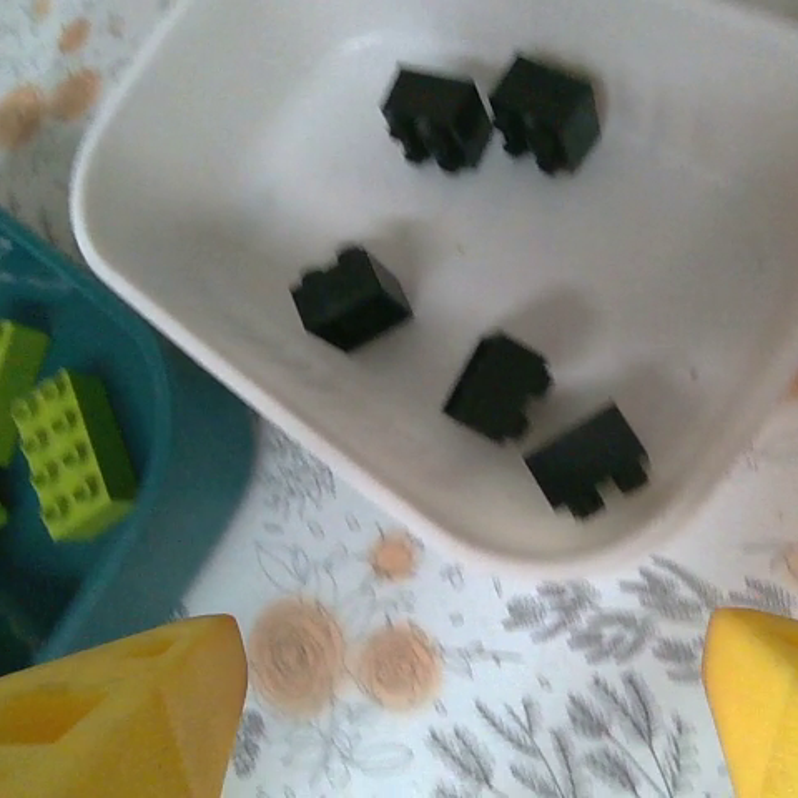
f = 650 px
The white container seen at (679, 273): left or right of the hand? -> right
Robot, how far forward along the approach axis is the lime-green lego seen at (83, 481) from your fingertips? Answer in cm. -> 14.7 centimetres
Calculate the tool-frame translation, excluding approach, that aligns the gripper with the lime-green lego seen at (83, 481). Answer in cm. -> 15.1 centimetres left, then 6.5 centimetres down
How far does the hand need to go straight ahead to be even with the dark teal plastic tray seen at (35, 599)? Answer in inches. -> 5.7 inches
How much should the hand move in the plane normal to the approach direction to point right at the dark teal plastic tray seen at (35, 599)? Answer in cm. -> 18.6 centimetres left, then 12.3 centimetres down
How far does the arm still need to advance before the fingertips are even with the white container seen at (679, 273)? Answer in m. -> 0.151 metres
